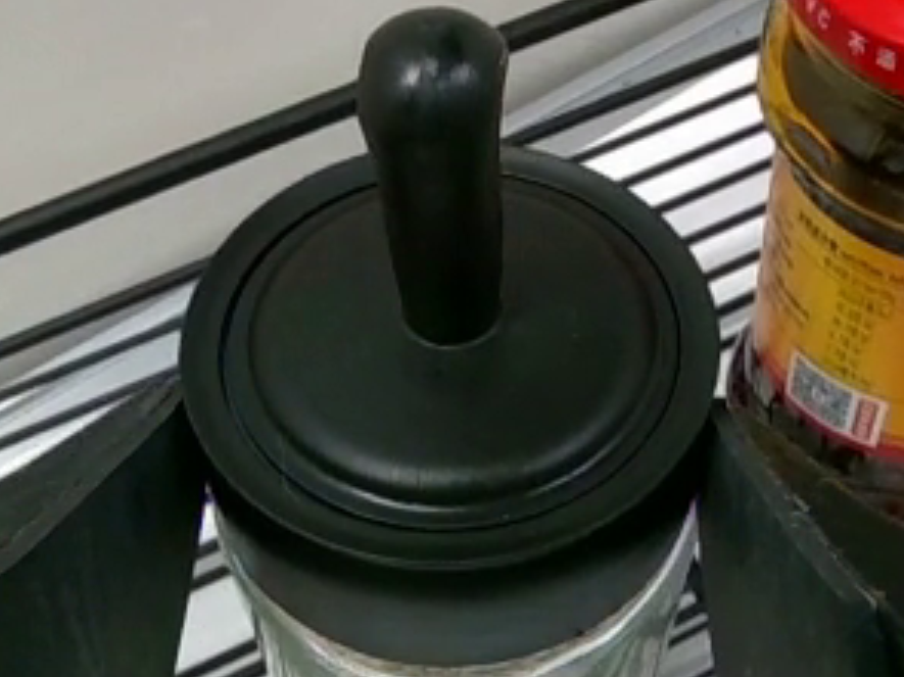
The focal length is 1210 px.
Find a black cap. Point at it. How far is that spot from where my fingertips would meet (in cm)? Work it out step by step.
Where the fingertips would meet: at (450, 430), depth ≈ 14.9 cm
Black cap: at (448, 353), depth ≈ 13.3 cm
Ahead = object depth - fingertip depth = 13.3 - 14.9 = -1.6 cm
Right of the fingertips ≈ 0.0 cm
Down from the fingertips ≈ -1.0 cm
Total distance = √(ahead² + right² + down²) = √((-1.6)² + 0.0² + (-1.0)²) = 1.9 cm
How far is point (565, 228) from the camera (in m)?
0.144
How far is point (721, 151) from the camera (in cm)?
51.6
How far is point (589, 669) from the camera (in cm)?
14.4
